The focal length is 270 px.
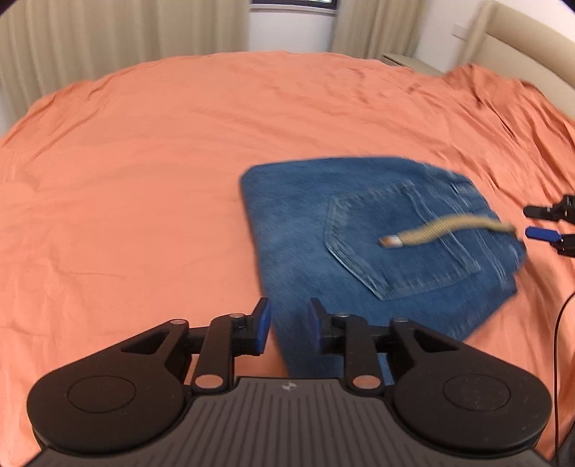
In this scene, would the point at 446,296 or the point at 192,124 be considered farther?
the point at 192,124

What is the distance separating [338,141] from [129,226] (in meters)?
0.340

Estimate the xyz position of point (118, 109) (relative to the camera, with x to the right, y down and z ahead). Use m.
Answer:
(-0.376, -0.288, 0.445)

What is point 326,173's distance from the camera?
0.285 meters

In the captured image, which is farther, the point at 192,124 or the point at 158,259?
the point at 192,124

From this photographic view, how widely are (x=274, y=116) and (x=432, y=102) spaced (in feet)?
1.706

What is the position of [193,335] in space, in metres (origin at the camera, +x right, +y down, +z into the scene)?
(-0.037, 0.036, 0.093)

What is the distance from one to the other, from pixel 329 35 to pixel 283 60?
0.990 m

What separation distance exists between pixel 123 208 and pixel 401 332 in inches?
12.86

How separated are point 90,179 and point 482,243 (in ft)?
1.708

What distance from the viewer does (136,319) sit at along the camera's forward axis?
20.9cm

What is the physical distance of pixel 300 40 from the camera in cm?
126.1

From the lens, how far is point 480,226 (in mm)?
244

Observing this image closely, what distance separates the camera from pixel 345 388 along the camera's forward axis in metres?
0.060

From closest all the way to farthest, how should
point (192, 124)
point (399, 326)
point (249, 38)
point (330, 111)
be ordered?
point (399, 326) → point (192, 124) → point (330, 111) → point (249, 38)

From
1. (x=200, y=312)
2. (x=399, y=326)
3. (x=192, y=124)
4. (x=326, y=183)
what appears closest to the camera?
(x=399, y=326)

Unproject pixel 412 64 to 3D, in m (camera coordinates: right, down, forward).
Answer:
(0.734, -1.071, 1.239)

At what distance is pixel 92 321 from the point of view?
0.195m

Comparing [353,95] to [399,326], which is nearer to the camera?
[399,326]

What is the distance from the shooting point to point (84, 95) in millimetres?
502

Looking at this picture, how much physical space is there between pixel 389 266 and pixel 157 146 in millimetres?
374

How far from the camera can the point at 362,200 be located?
263 millimetres

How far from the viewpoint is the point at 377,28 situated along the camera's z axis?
1175mm
